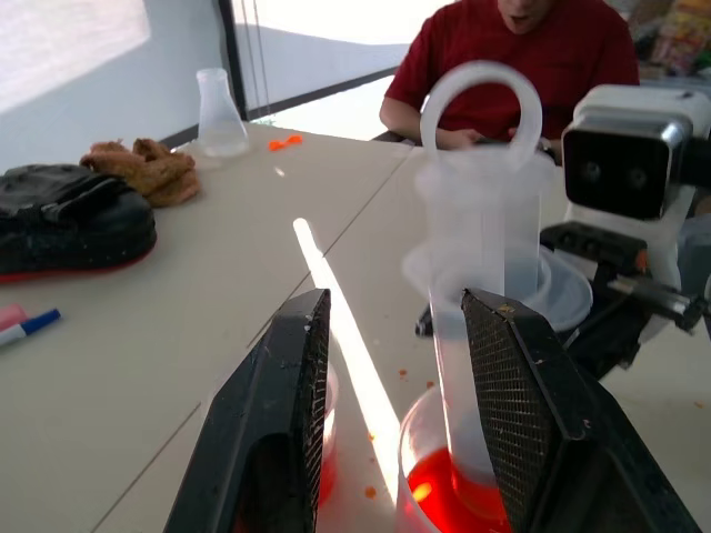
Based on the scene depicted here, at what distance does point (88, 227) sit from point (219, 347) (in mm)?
208

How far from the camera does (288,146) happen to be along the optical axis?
0.784 m

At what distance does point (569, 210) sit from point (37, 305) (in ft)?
1.606

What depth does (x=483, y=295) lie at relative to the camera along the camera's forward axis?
0.313 feet

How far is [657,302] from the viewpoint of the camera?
0.534 feet

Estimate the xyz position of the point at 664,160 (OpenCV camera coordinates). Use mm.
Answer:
(114, -40, 158)

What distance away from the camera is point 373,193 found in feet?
2.063

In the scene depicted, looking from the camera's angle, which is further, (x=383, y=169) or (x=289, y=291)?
(x=383, y=169)

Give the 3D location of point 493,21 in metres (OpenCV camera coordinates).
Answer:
(0.321, -0.568, 0.997)

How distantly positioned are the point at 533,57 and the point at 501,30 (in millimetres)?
96

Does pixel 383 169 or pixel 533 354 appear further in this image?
pixel 383 169

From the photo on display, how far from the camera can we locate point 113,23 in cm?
82.8

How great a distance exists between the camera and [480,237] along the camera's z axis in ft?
0.404

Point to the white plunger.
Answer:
(482, 167)

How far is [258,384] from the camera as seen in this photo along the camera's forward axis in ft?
0.214

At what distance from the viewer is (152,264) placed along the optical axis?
1.637ft

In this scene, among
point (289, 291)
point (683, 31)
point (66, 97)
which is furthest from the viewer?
point (683, 31)

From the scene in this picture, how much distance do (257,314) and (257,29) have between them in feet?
3.204
